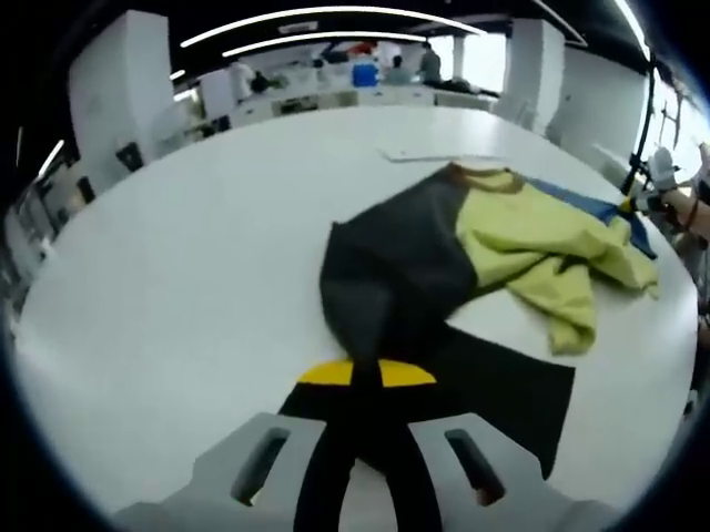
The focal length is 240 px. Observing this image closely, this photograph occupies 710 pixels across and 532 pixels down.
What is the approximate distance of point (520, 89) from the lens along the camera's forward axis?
2.57 metres

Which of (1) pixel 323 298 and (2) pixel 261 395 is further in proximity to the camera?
(1) pixel 323 298

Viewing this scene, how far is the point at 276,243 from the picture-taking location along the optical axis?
8.09 inches

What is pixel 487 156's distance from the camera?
0.37 metres

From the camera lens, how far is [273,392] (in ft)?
0.37

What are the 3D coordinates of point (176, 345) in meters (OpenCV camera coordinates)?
(-0.142, 0.064, 0.129)

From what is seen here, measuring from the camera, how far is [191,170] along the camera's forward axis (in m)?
0.41

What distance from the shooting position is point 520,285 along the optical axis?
155 millimetres

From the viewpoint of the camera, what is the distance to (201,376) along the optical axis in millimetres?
116

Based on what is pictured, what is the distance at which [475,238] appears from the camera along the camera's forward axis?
0.608ft

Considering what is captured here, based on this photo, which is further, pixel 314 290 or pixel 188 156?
pixel 188 156

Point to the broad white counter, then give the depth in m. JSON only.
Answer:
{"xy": [200, 277], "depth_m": 0.178}

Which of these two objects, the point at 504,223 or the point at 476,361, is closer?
the point at 476,361

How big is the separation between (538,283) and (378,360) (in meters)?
0.14

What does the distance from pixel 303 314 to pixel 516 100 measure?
275.5cm

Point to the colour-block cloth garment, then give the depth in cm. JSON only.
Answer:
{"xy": [488, 249], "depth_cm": 17.6}

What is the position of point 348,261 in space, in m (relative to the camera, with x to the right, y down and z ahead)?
(-0.010, 0.000, 0.160)

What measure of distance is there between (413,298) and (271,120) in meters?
0.83

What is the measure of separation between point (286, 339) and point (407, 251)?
0.333 ft
